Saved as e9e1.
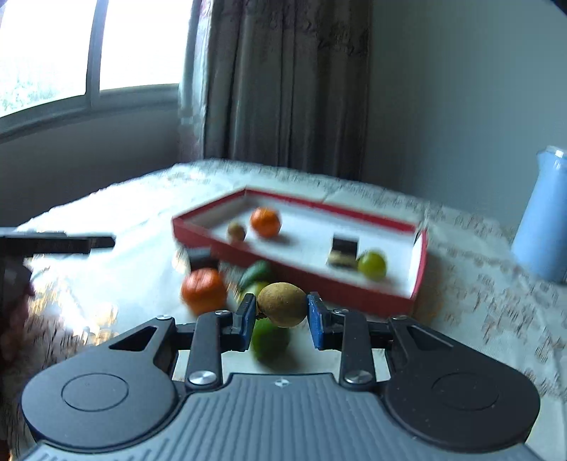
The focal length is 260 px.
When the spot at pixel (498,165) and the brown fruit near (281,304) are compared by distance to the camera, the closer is the brown fruit near (281,304).
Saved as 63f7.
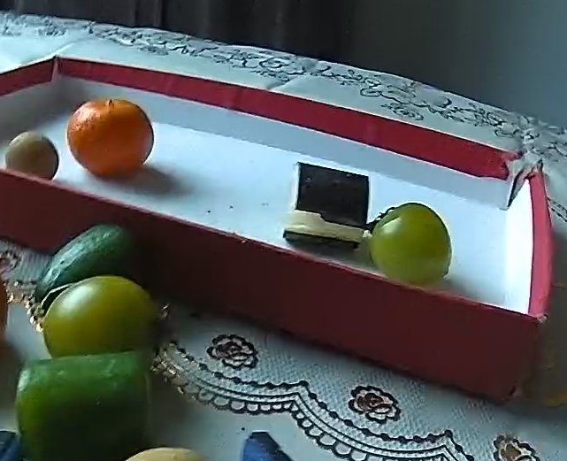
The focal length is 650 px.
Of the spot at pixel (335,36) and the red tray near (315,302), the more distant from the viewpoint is the spot at pixel (335,36).
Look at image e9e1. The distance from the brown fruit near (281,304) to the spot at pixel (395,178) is 126.3 centimetres.
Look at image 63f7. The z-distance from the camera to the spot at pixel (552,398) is 23.5 centimetres.
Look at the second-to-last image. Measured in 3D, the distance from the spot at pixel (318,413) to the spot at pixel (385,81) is 142.4 centimetres.
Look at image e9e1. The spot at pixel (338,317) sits 9.5 centimetres from the camera.
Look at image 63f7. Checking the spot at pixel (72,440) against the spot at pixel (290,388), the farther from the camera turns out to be the spot at pixel (290,388).
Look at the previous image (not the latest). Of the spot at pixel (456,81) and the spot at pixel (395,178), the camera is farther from the spot at pixel (395,178).
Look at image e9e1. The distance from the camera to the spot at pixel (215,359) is 6.5 centimetres.
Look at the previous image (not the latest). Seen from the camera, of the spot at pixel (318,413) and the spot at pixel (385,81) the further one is the spot at pixel (385,81).
